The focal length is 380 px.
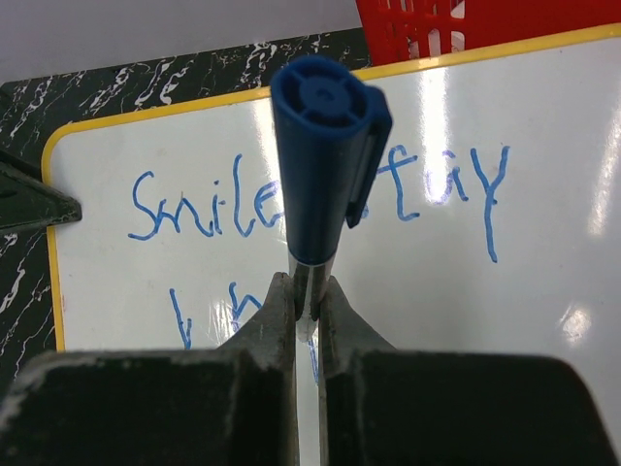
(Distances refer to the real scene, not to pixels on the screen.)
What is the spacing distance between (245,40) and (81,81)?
0.960ft

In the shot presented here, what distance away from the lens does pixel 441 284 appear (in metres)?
0.19

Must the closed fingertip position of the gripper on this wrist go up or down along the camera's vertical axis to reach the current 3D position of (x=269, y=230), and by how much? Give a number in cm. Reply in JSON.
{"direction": "up", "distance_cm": 2.3}

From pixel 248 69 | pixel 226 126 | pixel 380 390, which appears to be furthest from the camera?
pixel 248 69

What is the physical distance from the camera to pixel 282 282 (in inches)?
5.33

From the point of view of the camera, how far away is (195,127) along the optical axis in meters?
0.22

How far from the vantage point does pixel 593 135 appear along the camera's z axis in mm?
170

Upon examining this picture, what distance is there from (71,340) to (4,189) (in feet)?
0.33

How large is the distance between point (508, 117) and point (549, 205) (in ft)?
0.15

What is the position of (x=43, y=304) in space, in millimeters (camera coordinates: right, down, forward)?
(-284, 70, 393)

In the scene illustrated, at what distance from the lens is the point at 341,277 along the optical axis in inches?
7.90

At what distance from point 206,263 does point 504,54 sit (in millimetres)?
189

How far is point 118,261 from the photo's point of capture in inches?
9.35

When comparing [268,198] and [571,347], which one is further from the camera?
[268,198]

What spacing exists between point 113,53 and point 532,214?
2.190 ft

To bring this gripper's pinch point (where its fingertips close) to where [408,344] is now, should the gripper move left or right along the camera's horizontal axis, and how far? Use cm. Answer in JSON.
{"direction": "right", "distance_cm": 4.9}

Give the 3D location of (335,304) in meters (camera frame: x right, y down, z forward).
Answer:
(0.006, 0.019, 0.110)

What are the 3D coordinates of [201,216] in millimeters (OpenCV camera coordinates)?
(-66, -12, 222)

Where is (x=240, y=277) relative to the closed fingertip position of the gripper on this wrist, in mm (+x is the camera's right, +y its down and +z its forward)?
(-40, 3, 67)

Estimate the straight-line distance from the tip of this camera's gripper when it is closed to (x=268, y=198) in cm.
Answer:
7.8

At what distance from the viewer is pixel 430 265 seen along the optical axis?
18.9 centimetres

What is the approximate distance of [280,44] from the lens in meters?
0.54

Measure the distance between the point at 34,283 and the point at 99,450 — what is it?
0.48 meters

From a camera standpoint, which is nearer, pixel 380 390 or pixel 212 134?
pixel 380 390

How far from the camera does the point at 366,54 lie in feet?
1.60

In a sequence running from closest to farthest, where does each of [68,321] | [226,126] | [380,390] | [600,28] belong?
[380,390] < [600,28] < [226,126] < [68,321]

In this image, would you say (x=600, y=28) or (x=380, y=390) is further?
(x=600, y=28)
